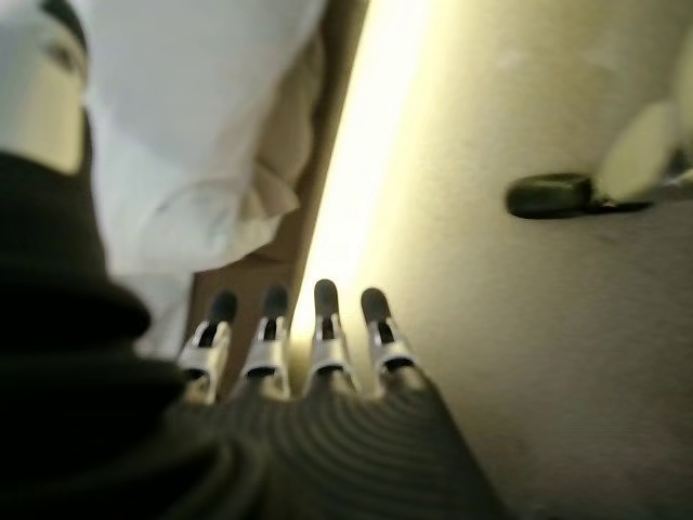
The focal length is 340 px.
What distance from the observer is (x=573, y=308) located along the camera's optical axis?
19.25 inches

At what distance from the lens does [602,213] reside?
47.1cm

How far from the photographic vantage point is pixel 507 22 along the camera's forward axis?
478 millimetres

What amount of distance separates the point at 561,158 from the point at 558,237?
0.11 m

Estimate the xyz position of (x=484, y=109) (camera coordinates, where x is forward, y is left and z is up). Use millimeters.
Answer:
(499, -236, 187)

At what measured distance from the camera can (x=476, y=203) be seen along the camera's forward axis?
51.4 centimetres

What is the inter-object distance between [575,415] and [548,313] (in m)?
0.15

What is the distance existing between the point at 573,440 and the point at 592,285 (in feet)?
0.76

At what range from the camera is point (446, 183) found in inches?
20.71

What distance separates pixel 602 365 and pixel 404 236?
1.060ft

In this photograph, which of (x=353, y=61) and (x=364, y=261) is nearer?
(x=353, y=61)

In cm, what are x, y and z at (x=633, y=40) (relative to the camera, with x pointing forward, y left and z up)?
(42.9, -38.7, 24.6)

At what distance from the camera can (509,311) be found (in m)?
0.52

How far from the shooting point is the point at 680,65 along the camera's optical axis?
1.361 ft

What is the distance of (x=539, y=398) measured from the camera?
51.4 centimetres

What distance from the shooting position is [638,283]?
0.46m

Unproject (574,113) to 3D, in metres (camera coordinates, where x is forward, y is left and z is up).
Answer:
(0.460, -0.335, 0.167)

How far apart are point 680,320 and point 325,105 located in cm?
53.7

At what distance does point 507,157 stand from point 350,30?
284 mm
